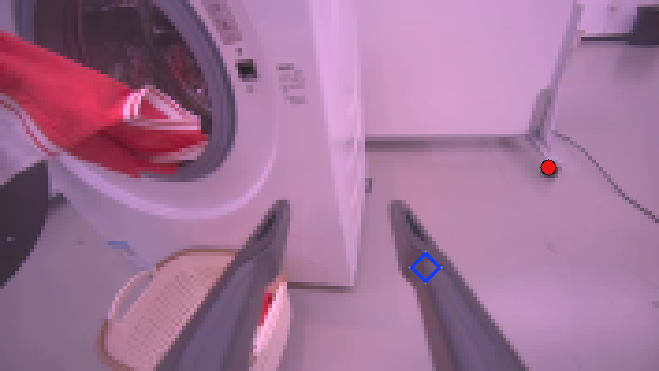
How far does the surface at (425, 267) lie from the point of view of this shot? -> About 7.2 cm.
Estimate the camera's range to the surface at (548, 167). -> About 72.2 cm.
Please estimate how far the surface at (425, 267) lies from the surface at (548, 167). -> About 90.2 cm.
